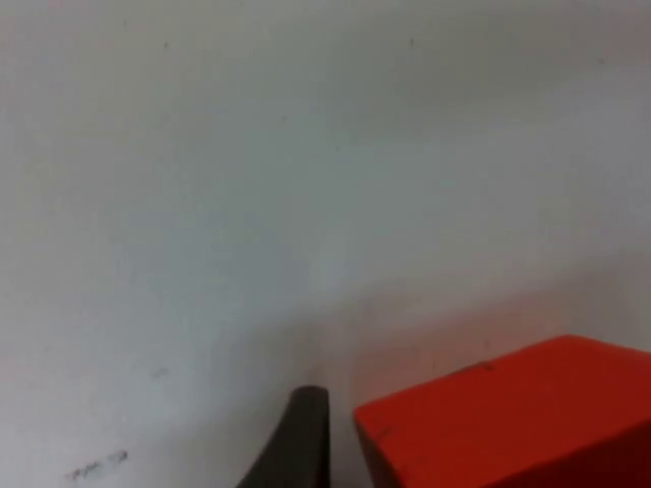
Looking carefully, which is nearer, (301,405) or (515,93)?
(301,405)

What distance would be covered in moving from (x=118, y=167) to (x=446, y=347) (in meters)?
0.07

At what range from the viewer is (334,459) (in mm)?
123

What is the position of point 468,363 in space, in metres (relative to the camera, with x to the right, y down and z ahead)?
(0.030, 0.021, 0.130)

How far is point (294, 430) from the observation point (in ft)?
0.31

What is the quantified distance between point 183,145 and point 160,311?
0.106 feet

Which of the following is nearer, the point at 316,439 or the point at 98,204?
the point at 316,439

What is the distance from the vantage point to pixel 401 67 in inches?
5.00

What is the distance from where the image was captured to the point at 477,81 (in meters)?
0.13

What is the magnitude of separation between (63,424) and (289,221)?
0.06 meters

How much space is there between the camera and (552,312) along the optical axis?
0.13m

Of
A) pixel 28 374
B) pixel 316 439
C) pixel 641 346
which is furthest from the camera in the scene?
pixel 641 346

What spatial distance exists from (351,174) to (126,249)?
46 mm

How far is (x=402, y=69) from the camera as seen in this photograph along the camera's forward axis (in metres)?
0.13

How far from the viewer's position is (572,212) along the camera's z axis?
13.3 cm

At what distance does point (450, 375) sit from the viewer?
0.420ft

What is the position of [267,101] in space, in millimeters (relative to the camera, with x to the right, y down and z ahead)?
(-11, -32, 123)

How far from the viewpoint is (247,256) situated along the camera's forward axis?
0.12 m

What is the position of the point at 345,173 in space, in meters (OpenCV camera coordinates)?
(0.004, -0.018, 0.125)

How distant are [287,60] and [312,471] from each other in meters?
0.08

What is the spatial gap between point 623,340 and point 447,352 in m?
0.04

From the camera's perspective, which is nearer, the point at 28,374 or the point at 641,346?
the point at 28,374

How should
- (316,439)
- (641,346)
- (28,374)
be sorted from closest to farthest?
(316,439), (28,374), (641,346)
